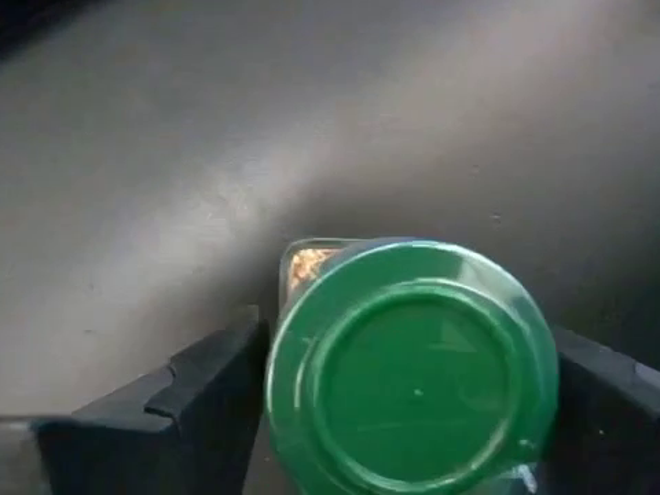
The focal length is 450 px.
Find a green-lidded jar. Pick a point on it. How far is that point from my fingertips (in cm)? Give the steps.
Where the fingertips would meet: pixel (380, 330), depth ≈ 11.0 cm
Green-lidded jar: pixel (413, 378), depth ≈ 6.5 cm
Forward = object depth - fingertip depth = 6.5 - 11.0 = -4.5 cm
Right of the fingertips ≈ 0.1 cm
Down from the fingertips ≈ -0.1 cm
Straight-line distance = √(forward² + right² + down²) = √((-4.5)² + 0.1² + (-0.1)²) = 4.5 cm
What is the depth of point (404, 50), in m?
0.173
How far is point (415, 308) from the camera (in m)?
0.065
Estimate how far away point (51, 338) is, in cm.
16.5
